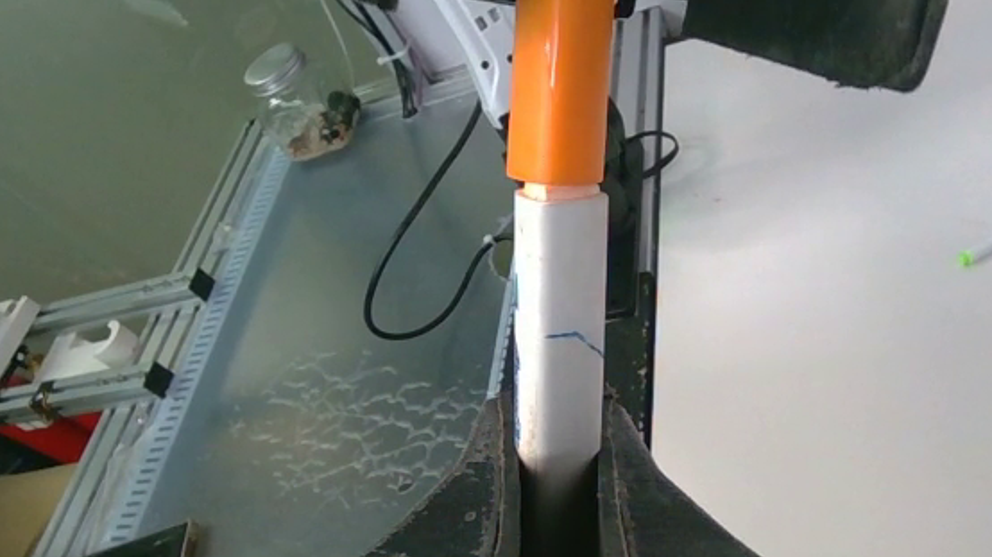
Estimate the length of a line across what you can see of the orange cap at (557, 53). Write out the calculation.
Physical size ≈ 1.1 cm
Edges: (515, 51), (610, 57)
Size in pixels = √((610 - 515)² + (57 - 51)²) = 95 px
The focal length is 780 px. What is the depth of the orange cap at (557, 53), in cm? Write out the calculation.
Depth = focal length × physical size / size in pixels = 780 × 1.1 / 95 = 9.0 cm
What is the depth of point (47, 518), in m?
0.80
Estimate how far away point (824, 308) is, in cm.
53.7
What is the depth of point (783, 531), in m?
0.46
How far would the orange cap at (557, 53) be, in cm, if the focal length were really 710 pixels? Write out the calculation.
Depth = focal length × physical size / size in pixels = 710 × 1.1 / 95 = 8.2 cm
